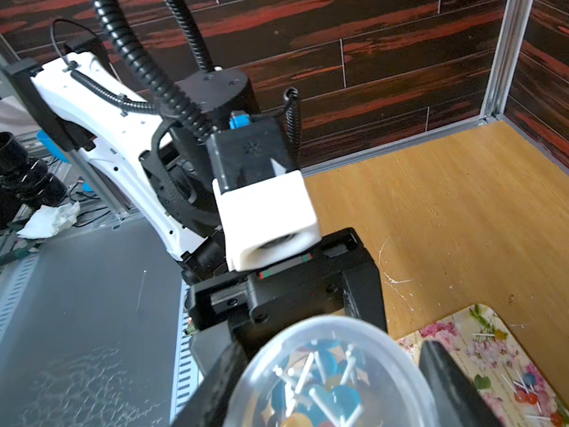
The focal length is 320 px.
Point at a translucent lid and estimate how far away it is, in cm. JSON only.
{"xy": [361, 424], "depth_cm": 8.2}
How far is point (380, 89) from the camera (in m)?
0.787
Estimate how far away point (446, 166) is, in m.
0.753
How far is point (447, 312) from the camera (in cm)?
52.2
